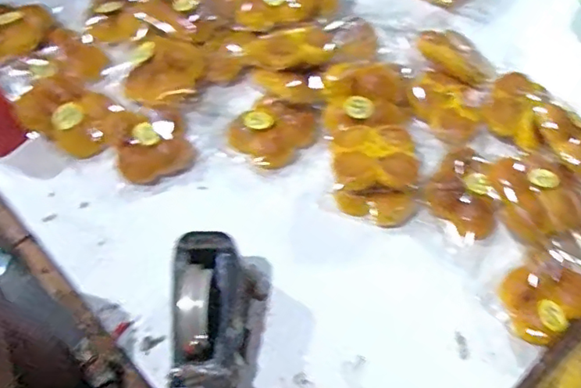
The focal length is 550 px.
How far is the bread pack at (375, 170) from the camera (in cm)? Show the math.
Edges: (383, 125), (383, 227)
Physical span: about 14.2 cm
Apparent span = 227 - 125 = 102 px
Distance from the camera = focal length * physical span / apparent span = 550 * 14.2 / 102 = 76.6 cm
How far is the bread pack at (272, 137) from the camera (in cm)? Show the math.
Edges: (227, 131), (318, 131)
Physical span: about 13.3 cm
Apparent span = 318 - 227 = 91 px
Distance from the camera = focal length * physical span / apparent span = 550 * 13.3 / 91 = 80.4 cm
